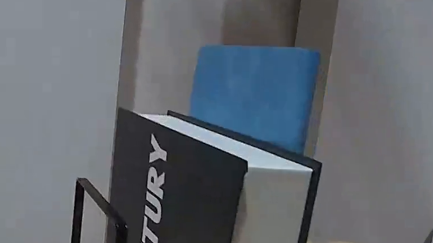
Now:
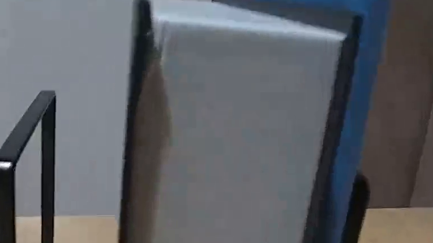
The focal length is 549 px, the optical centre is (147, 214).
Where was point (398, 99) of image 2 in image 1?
hidden
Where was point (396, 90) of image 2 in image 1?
hidden
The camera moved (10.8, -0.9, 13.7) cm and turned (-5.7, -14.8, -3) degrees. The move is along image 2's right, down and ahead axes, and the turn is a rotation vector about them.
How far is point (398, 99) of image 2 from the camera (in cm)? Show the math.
Same point in image 1: hidden, so can't triangulate
Depth ≈ 168.1 cm
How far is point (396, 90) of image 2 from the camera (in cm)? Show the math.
Same point in image 1: hidden, so can't triangulate
Depth ≈ 166.7 cm
